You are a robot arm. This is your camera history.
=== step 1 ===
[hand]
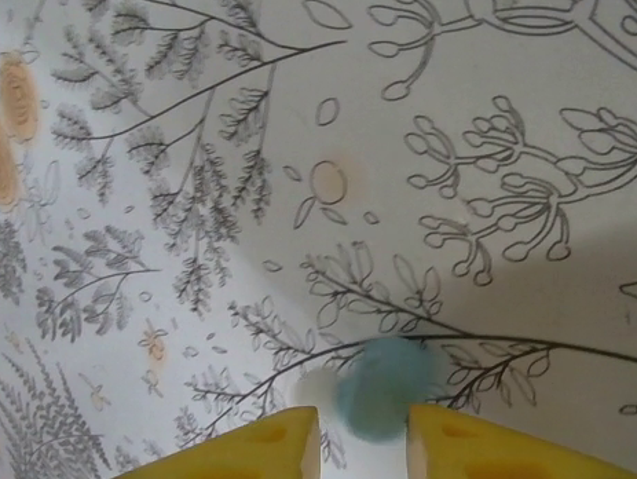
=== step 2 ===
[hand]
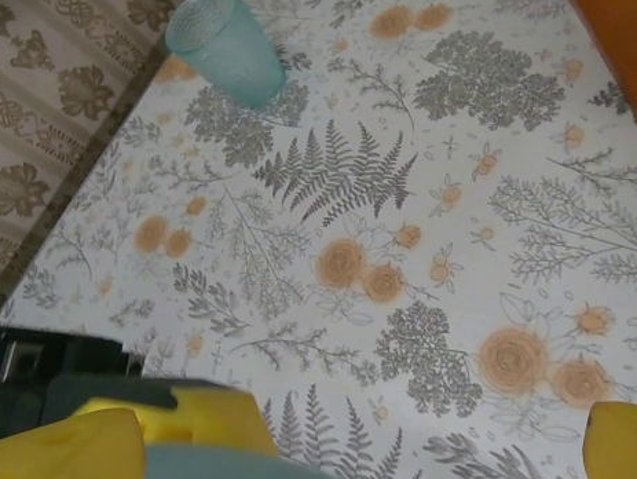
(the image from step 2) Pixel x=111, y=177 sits 0.61 meters from the camera.
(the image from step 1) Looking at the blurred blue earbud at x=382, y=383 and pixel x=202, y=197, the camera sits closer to the blurred blue earbud at x=382, y=383.
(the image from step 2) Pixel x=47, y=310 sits 0.56 meters from the camera.
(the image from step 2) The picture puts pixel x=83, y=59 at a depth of 0.66 meters.
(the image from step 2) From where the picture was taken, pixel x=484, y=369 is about 0.33 meters away.
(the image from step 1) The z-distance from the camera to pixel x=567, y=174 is 0.08 meters.
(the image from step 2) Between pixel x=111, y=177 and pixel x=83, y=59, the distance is 0.17 meters.
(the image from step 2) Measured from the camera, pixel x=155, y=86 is 0.64 meters away.
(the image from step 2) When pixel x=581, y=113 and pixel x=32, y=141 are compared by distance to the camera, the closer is pixel x=581, y=113.
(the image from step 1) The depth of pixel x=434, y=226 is 0.09 meters.
